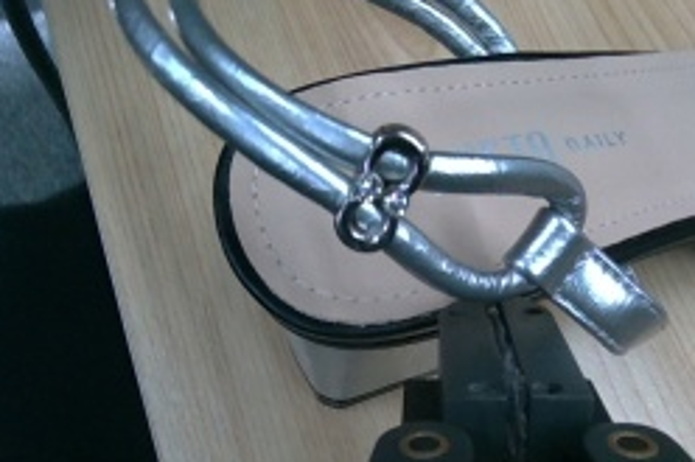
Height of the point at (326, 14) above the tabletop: 0.00 m
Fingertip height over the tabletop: 0.04 m
